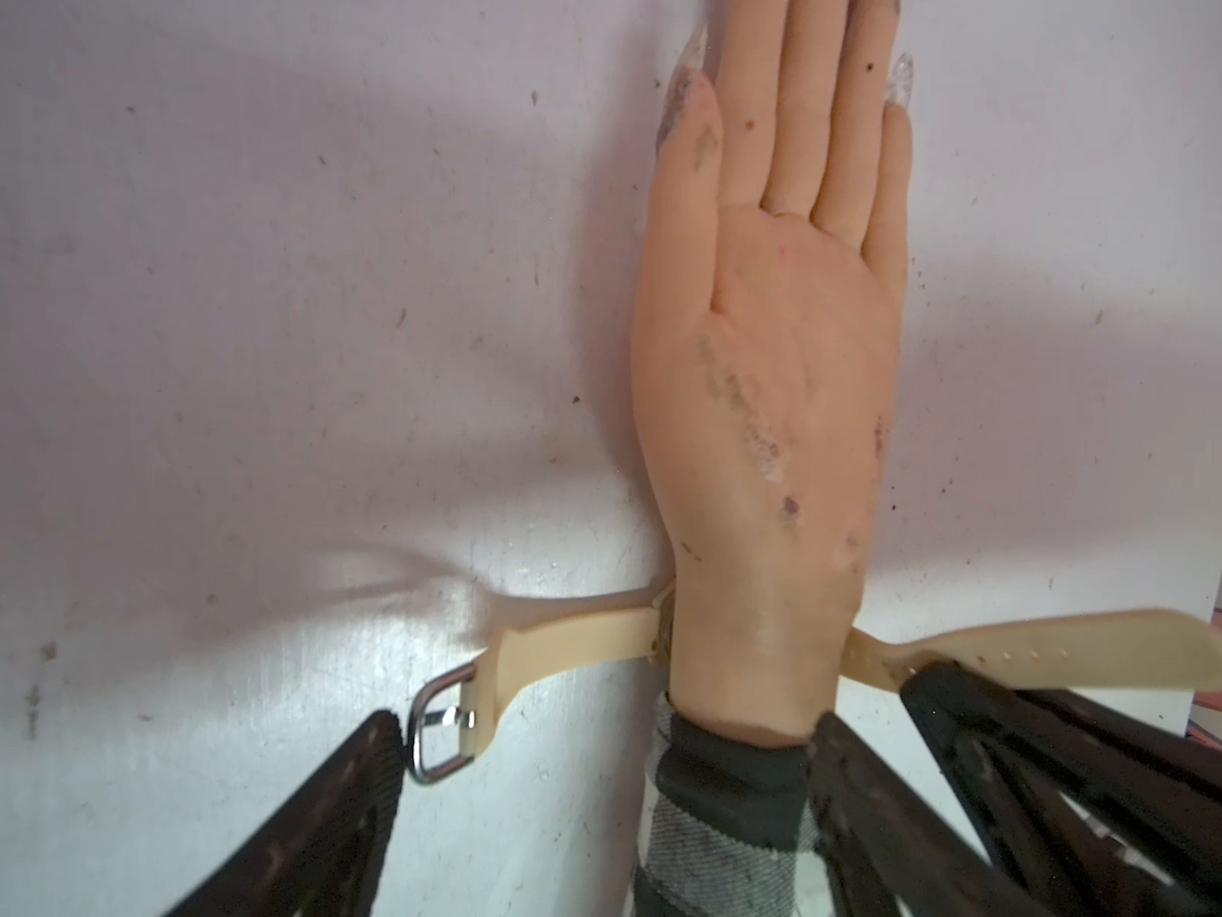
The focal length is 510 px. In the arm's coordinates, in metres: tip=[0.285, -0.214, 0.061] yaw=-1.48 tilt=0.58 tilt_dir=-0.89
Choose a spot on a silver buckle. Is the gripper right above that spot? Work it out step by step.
Silver buckle: at (444, 734)
Where the gripper would land: (510, 632)
Gap right in the picture: about -0.017 m
Gap up in the picture: about -0.024 m
Picture right, in the arm's axes = (cos(yaw), sin(yaw)) = (cos(-1.48), sin(-1.48)) = (0.091, -0.996)
Picture up, in the arm's axes = (-sin(yaw), cos(yaw)) = (0.996, 0.091)
Move = gap right * picture right + gap up * picture up = -0.017 * (0.091, -0.996) + (-0.024) * (0.996, 0.091) = (-0.025, 0.015) m
New position = tip + move = (0.285, -0.214) + (-0.025, 0.015) = (0.260, -0.199) m
Distance to move = sqrt((-0.025)^2 + 0.015^2) = 0.029 m
Lined up (within 0.02 m)? 0.029 >= 0.02, so no
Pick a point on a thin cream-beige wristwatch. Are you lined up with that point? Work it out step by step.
Thin cream-beige wristwatch: at (575, 639)
Where the gripper would land: (510, 632)
Gap right in the picture: about 0.019 m
Gap up in the picture: about -0.007 m
Picture right, in the arm's axes = (cos(yaw), sin(yaw)) = (cos(-1.48), sin(-1.48)) = (0.091, -0.996)
Picture up, in the arm's axes = (-sin(yaw), cos(yaw)) = (0.996, 0.091)
Move = gap right * picture right + gap up * picture up = 0.019 * (0.091, -0.996) + (-0.007) * (0.996, 0.091) = (-0.005, -0.020) m
New position = tip + move = (0.285, -0.214) + (-0.005, -0.020) = (0.280, -0.234) m
Distance to move = sqrt((-0.005)^2 + (-0.020)^2) = 0.021 m
Lined up (within 0.02 m)? 0.021 >= 0.02, so no
